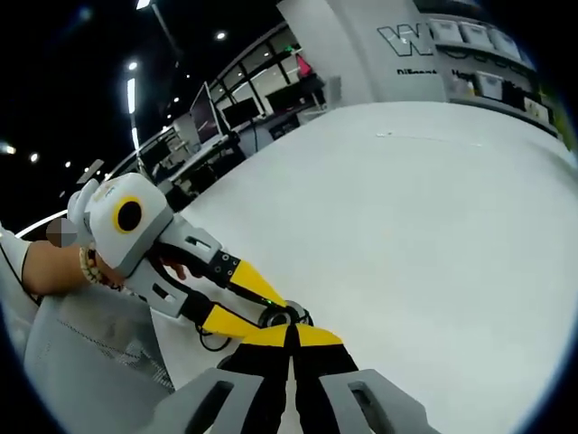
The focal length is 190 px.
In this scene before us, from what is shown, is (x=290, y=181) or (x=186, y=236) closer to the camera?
(x=186, y=236)

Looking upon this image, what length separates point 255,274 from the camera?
14.1 cm

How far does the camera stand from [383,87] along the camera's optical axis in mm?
1256

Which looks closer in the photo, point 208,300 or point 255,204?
point 208,300

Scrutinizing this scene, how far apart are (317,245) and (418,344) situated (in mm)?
143

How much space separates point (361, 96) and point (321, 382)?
2.131 m

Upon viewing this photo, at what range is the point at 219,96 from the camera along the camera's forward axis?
146.96 inches

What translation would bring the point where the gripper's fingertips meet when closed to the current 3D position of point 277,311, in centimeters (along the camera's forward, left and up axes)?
(1.2, 1.5, -0.2)

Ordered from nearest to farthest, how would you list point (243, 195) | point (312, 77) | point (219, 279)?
point (219, 279), point (243, 195), point (312, 77)

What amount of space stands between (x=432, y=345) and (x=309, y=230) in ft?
0.596

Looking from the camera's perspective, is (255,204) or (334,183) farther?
(255,204)

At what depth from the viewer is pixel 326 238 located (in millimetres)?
208

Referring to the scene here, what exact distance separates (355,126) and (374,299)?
1.796 ft

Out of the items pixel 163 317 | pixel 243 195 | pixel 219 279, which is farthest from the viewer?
pixel 243 195

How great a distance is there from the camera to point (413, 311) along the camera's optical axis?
0.371 feet

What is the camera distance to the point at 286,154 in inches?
20.11

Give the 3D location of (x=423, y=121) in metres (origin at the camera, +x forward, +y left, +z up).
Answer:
(0.385, -0.374, 0.304)

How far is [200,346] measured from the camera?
156 mm

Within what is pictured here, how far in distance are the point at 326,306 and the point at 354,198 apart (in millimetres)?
151

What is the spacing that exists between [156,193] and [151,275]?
0.067 metres

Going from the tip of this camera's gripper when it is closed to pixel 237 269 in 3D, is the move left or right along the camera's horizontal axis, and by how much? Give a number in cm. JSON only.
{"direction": "left", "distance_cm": 4.5}

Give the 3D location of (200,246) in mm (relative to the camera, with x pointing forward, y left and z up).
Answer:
(153, 79, -15)

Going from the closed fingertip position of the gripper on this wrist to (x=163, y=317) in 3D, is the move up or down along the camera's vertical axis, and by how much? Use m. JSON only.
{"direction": "down", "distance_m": 0.066}

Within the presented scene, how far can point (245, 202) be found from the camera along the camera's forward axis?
368 millimetres

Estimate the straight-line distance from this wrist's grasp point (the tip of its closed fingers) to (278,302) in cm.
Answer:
1.8

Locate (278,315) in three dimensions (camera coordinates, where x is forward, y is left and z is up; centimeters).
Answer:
(13.5, 1.0, -6.6)

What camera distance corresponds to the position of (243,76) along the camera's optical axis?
10.193 feet
